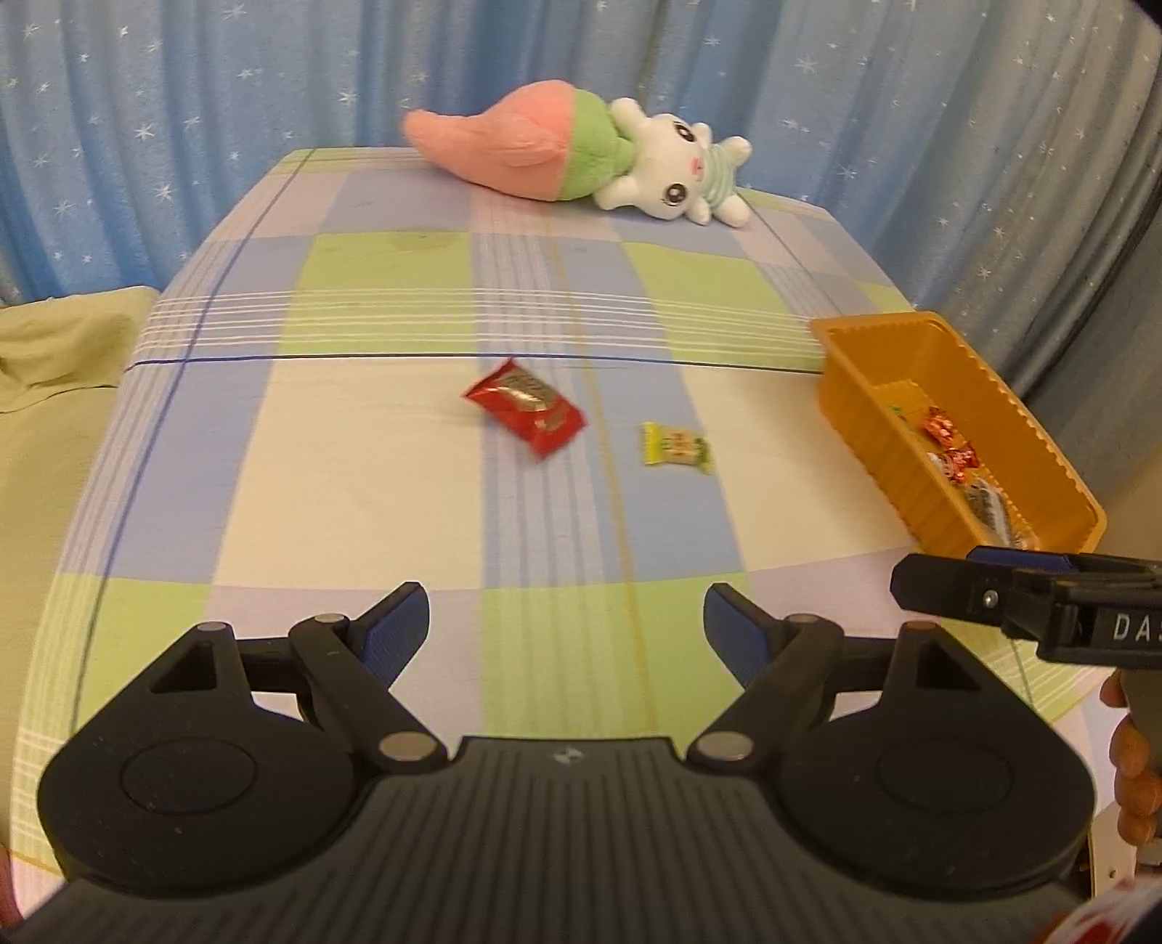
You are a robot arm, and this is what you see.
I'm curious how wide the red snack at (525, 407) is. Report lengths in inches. Approximately 1.4 in
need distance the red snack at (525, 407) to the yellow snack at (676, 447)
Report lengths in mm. Approximately 98 mm
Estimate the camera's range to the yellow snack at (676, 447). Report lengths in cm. Approximately 33.6 cm
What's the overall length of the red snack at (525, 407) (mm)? Approximately 63 mm
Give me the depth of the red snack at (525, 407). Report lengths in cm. Approximately 31.2 cm
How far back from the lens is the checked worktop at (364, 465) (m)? Approximately 0.299 m
